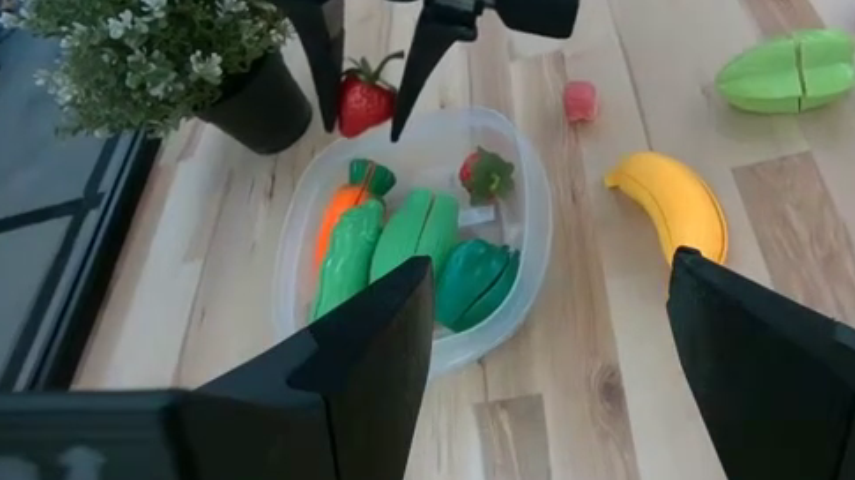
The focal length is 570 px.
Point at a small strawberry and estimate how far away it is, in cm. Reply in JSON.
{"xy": [369, 96], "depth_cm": 29.7}
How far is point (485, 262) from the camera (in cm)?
31.2
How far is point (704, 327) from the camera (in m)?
0.09
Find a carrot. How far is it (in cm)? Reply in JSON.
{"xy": [372, 180], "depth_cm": 38.4}
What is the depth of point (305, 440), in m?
0.05
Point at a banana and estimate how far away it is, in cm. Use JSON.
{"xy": [661, 184], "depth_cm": 32.4}
